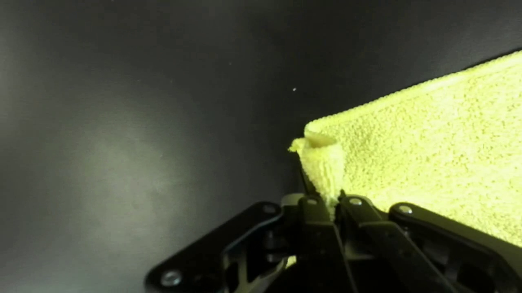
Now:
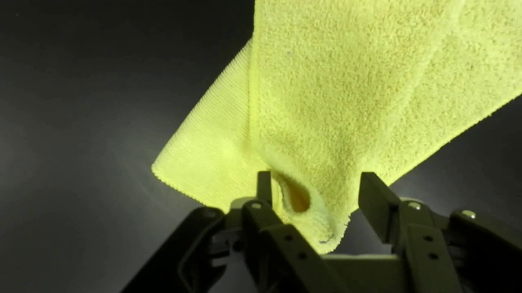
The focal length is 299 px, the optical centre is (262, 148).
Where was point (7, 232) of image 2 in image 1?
out of view
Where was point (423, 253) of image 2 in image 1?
on the gripper
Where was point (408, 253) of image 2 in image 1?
on the gripper
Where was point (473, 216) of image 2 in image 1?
on the gripper
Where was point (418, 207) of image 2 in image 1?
on the gripper
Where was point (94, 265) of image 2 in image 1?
out of view
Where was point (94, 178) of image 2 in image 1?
out of view
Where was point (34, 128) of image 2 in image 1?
out of view
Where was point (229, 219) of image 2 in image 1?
on the gripper
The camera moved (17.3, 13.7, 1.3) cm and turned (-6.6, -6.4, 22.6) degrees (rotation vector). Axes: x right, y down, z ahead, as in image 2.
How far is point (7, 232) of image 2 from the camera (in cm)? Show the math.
In image 1: out of view, so can't triangulate
Depth ≈ 25.8 cm
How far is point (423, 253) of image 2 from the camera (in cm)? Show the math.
In image 1: it moves with the camera, so can't triangulate
Depth ≈ 8.8 cm
